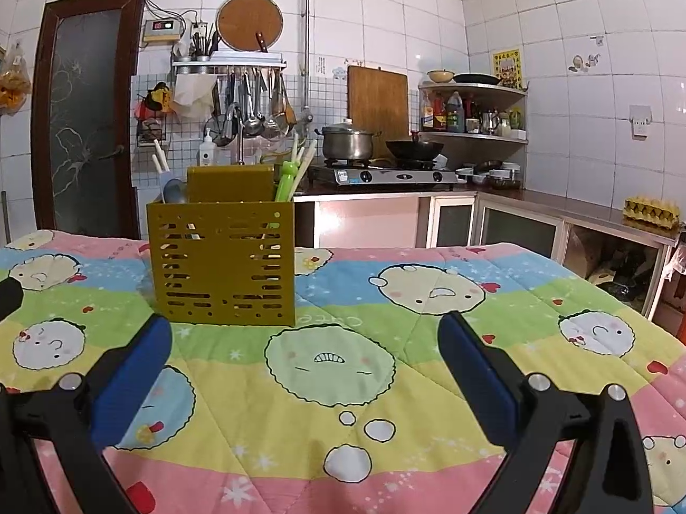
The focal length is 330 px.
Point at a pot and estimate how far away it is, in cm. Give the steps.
Location: (344, 142)
Endpoints: (322, 139), (372, 140)
Size in pixels = √((372 - 322)² + (140 - 139)²) = 50 px
True size ≈ 23.2 cm
Depth = focal length × true size / size in pixels = 330 × 23.2 / 50 = 153.1 cm
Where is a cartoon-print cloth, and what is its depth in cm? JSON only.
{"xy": [332, 435], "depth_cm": 18.1}
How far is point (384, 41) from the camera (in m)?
1.813
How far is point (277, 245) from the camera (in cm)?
31.7
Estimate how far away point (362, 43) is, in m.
1.769
